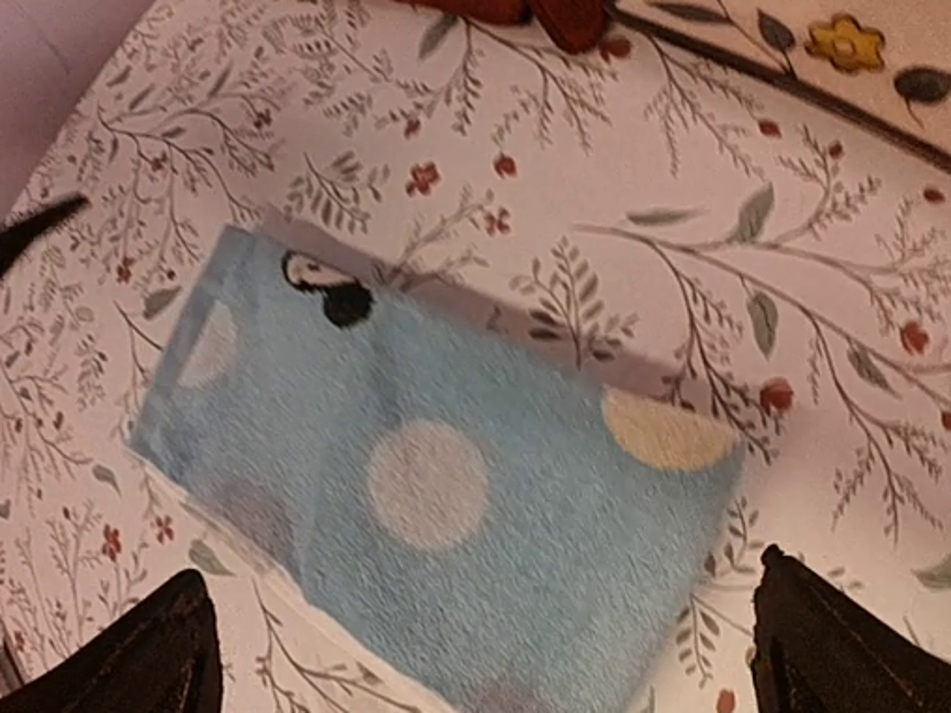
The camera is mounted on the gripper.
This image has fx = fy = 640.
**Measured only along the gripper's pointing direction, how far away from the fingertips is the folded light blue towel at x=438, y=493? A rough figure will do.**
Close to 0.10 meters.

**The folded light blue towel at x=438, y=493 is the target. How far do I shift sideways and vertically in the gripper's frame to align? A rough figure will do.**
You'd move 0.01 meters to the left and 0.07 meters down.

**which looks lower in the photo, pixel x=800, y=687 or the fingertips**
In the photo, pixel x=800, y=687 appears lower than the fingertips.

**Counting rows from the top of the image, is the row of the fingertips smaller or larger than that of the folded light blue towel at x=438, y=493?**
The row number is larger for the fingertips.

